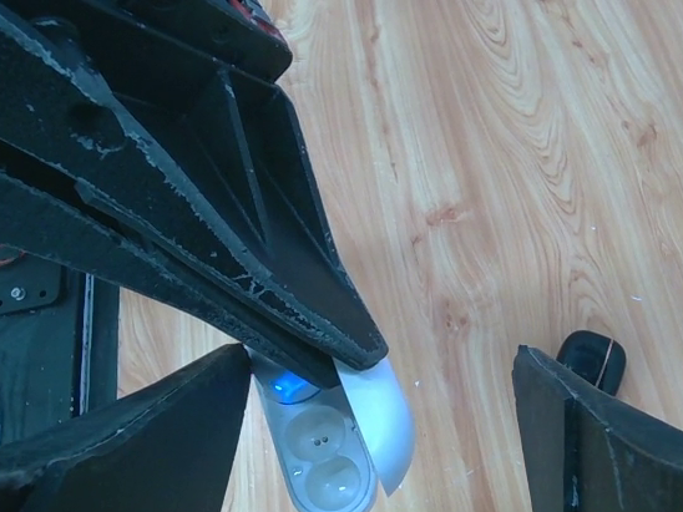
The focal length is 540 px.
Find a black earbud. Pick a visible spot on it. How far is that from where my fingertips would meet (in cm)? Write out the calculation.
Where the fingertips would meet: at (375, 360), depth ~ 14.9 cm
Black earbud: at (590, 359), depth ~ 36.4 cm
Ahead = object depth - fingertip depth = 36.4 - 14.9 = 21.5 cm
Right of the fingertips ~ 13.7 cm
Down from the fingertips ~ 2.5 cm
Distance = sqrt(ahead**2 + right**2 + down**2) = sqrt(21.5**2 + 13.7**2 + 2.5**2) = 25.6 cm
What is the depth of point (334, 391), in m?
0.149
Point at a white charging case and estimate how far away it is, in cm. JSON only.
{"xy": [354, 478], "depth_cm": 14.1}
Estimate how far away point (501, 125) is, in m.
0.466
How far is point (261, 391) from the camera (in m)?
0.155
